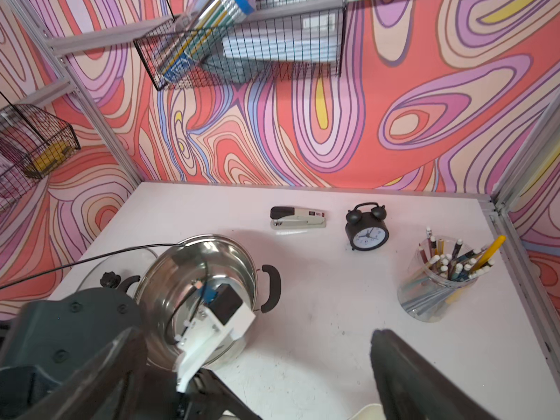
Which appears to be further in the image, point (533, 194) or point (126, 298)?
point (533, 194)

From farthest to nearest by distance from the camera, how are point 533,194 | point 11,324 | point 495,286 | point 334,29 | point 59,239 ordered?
1. point 59,239
2. point 533,194
3. point 495,286
4. point 334,29
5. point 11,324

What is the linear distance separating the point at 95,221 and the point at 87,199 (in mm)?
77

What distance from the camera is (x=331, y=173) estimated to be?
0.743 metres

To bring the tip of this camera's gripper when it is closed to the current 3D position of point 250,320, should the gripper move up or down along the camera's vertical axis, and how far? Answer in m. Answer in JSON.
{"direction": "down", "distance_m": 0.058}

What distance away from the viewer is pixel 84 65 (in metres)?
0.656

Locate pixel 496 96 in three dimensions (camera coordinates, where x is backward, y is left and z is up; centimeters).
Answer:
(-53.7, -45.7, 22.4)

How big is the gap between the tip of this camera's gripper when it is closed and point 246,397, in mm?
432

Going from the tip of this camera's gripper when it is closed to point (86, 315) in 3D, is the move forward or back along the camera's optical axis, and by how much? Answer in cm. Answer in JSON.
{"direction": "forward", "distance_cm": 5.4}

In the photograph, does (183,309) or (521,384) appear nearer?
(521,384)

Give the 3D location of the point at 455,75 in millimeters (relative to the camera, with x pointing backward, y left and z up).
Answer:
(-526, -367, 265)

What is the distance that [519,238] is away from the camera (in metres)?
0.600

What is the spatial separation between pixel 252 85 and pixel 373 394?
2.224 feet

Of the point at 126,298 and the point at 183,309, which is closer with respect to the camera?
the point at 126,298

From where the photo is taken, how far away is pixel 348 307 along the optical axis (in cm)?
51.4

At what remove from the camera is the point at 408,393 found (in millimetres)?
77

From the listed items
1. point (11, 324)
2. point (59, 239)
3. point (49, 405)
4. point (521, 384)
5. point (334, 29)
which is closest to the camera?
point (49, 405)

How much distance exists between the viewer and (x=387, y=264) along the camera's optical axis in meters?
0.567

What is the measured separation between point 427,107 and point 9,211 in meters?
1.079

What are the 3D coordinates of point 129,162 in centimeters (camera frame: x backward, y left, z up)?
(-88.0, 59.4, 17.4)

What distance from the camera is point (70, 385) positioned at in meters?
0.062

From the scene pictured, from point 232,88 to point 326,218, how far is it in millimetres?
427

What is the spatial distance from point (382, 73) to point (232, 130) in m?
0.419

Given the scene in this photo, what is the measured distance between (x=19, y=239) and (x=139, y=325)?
0.741 metres

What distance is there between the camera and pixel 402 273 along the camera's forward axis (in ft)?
1.806

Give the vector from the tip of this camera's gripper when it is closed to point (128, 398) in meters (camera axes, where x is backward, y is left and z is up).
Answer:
(0.015, 0.047, -0.012)

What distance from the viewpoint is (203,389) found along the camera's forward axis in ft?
0.671
